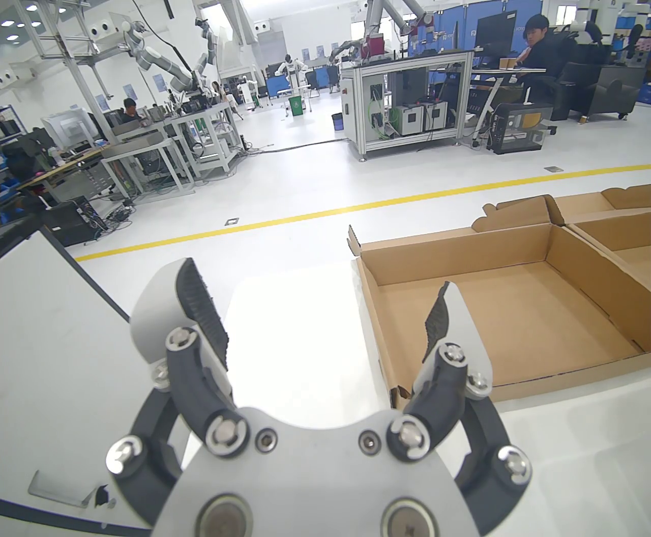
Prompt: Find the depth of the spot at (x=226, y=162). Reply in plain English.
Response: Roughly 3.46m from the viewpoint.

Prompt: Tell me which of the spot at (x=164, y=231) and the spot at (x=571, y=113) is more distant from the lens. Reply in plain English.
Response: Looks like the spot at (x=571, y=113).

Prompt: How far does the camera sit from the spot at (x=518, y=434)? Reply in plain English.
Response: 0.23m or so.

